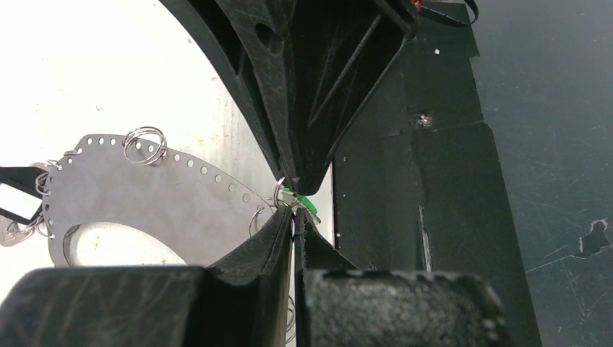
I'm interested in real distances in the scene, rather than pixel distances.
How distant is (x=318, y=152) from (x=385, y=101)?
0.486ft

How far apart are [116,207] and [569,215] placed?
1.035 feet

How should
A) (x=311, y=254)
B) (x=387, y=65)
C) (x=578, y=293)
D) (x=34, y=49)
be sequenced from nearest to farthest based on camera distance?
(x=311, y=254)
(x=387, y=65)
(x=578, y=293)
(x=34, y=49)

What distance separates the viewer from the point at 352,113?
0.432 ft

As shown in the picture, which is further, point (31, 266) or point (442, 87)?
point (442, 87)

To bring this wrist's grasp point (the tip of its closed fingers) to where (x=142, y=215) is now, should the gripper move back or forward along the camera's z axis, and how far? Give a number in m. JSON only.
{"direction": "forward", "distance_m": 0.026}

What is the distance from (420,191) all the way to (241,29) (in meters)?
0.185

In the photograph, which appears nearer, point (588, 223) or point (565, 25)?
point (588, 223)

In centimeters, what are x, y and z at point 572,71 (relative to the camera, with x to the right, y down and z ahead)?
(24.5, -9.7, 28.3)

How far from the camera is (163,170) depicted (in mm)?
174

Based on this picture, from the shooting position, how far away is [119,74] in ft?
0.805

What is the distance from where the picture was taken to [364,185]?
230mm

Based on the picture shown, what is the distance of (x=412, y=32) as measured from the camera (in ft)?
0.390

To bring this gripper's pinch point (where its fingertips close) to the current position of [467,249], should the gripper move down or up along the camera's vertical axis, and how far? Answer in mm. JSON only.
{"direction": "down", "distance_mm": 34}

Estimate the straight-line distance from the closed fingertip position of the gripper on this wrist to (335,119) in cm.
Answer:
4.9

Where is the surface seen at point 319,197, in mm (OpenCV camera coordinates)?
(10, 14, 224)

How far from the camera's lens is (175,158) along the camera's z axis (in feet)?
0.565

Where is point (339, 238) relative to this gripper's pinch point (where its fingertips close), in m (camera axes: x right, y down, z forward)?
(0.029, 0.025, 0.067)

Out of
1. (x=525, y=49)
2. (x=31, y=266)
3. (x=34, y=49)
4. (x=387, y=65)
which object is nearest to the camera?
(x=387, y=65)

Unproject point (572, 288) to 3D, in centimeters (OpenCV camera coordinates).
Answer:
(18.6, 7.8, 21.5)

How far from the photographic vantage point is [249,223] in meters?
0.155

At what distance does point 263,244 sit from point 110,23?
270mm

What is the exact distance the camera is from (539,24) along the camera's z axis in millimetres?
300

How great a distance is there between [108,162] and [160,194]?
0.142 ft

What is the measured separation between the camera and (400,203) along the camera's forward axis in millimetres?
227

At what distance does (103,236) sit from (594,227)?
350 millimetres

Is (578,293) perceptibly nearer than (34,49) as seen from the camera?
Yes
